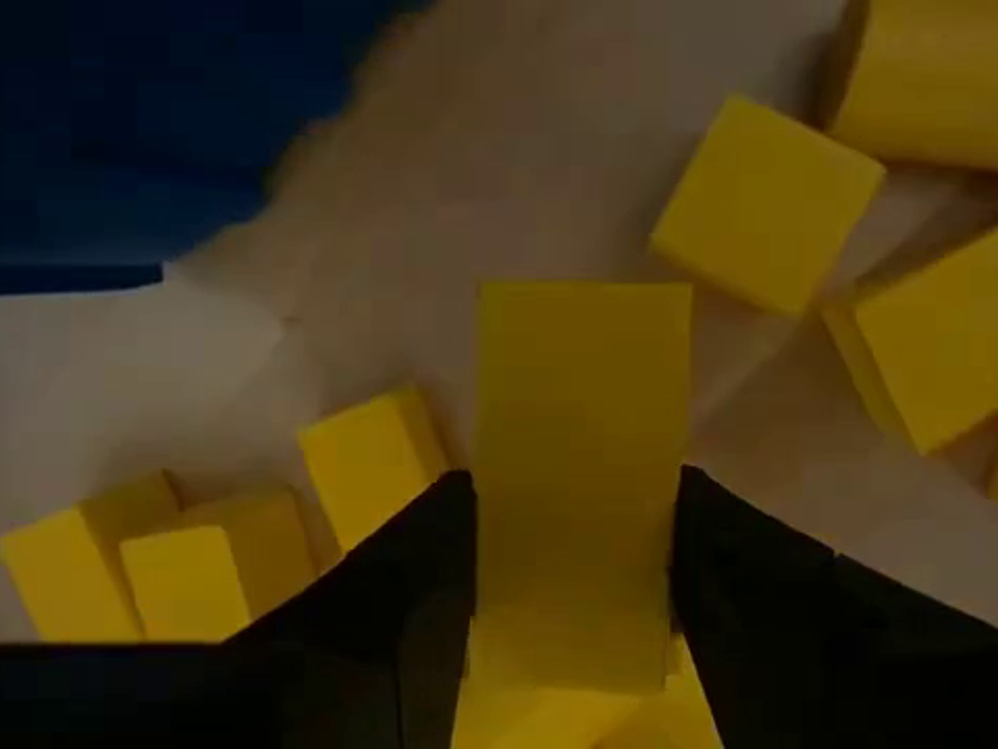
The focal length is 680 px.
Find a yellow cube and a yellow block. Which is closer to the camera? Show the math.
Yellow cube: pixel (375, 460), depth ≈ 15.6 cm
Yellow block: pixel (778, 188), depth ≈ 11.6 cm
Depths: 11.6 < 15.6
Closer: yellow block
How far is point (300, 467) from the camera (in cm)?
18.0
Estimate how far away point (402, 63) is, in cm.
15.8
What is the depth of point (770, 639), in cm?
7.1
